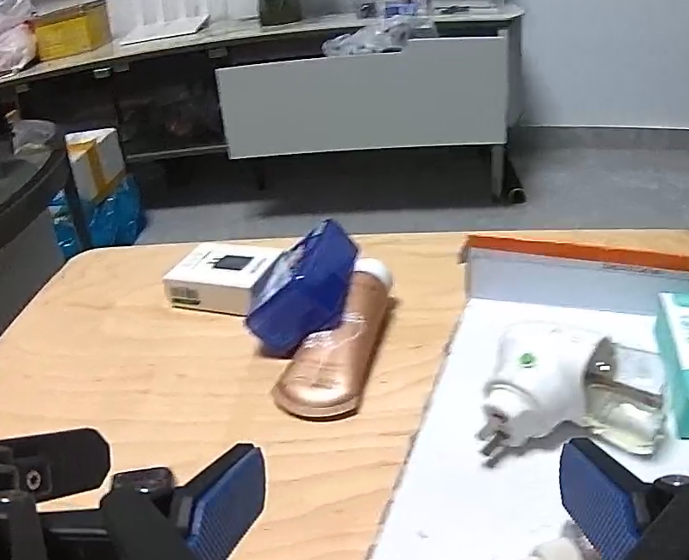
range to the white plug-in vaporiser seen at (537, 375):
29.1 cm
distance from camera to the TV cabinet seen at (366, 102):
128.2 cm
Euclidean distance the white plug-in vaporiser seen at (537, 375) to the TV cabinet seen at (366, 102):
107.5 cm
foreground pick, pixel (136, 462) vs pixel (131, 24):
pixel (136, 462)
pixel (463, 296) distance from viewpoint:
43.9 cm
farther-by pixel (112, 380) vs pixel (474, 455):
9.2 cm
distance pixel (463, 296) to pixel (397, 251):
8.5 cm
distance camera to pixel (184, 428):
35.2 cm
